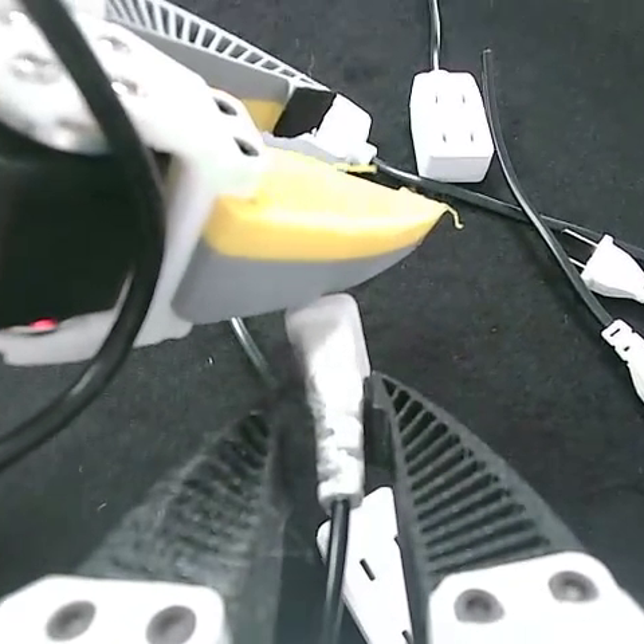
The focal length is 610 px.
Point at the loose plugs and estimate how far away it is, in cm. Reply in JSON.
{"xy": [625, 275], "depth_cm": 23.7}
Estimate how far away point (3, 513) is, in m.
0.185
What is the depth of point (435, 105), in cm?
25.9
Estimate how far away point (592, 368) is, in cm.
22.8
